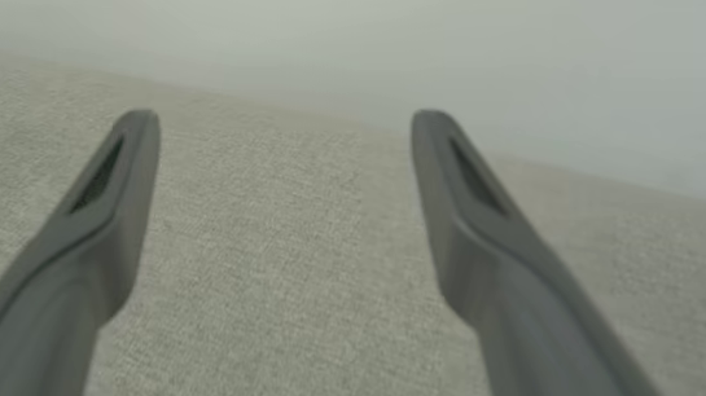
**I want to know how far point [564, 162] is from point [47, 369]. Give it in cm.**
52.3 cm

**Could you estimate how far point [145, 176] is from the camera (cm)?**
9.4 cm

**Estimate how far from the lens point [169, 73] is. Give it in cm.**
62.2 cm

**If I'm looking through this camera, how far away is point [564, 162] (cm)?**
54.6 cm

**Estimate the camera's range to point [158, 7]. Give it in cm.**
57.9 cm

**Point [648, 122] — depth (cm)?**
50.6 cm

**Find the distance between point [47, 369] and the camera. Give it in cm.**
6.8 cm

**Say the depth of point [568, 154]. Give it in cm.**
54.2 cm

